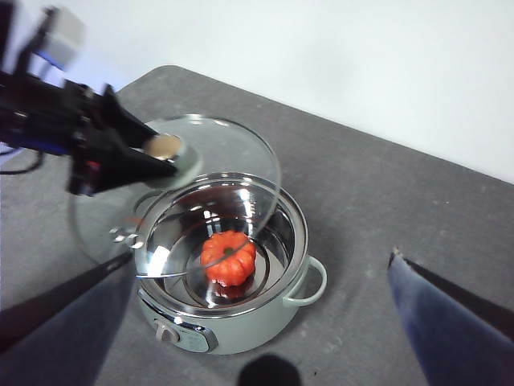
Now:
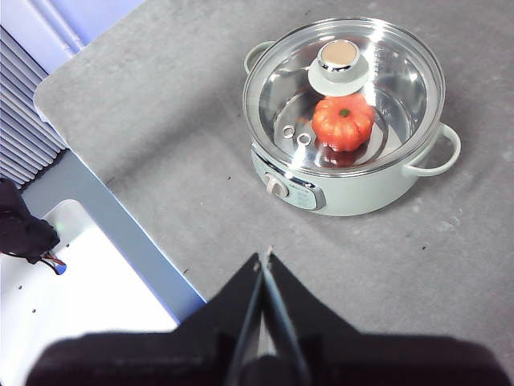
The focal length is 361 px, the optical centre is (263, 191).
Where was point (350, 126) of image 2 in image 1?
[234, 263]
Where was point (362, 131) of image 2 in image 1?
[246, 266]
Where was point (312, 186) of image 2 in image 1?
[202, 328]
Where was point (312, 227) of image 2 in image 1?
[208, 370]
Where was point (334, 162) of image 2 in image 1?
[225, 296]
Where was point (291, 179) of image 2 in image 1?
[180, 324]
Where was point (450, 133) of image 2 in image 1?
[316, 264]
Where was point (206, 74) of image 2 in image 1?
[92, 216]
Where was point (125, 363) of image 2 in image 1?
on the gripper
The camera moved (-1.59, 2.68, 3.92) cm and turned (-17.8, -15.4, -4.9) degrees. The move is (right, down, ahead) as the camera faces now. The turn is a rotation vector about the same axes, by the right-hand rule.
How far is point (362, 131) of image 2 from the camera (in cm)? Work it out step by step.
In image 1: (246, 266)
Lens distortion: small
Corrected for the turn = (246, 266) rotated by (17.8, 15.4, 4.9) degrees = (343, 155)
Parallax in y = 155 − 131 = 24 px
Pixels from centre = 155 − 191 = -36 px
Depth = (focal length × move down − pixels from centre × move ahead) / parallax = (361 × 2.68 − (-36) × 3.92) / 24 = (967.48 − (-141.12)) / 24 = 1108.6 / 24 = 46.2 cm
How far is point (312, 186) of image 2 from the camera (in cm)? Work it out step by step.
In image 1: (202, 328)
Lens distortion: small
Corrected for the turn = (202, 328) rotated by (17.8, 15.4, 4.9) degrees = (295, 207)
Parallax in y = 207 − 186 = 21 px
Pixels from centre = 207 − 191 = 16 px
Depth = (focal length × move down − pixels from centre × move ahead) / parallax = (361 × 2.68 − 16 × 3.92) / 21 = (967.48 − 62.72) / 21 = 904.76 / 21 = 43.1 cm
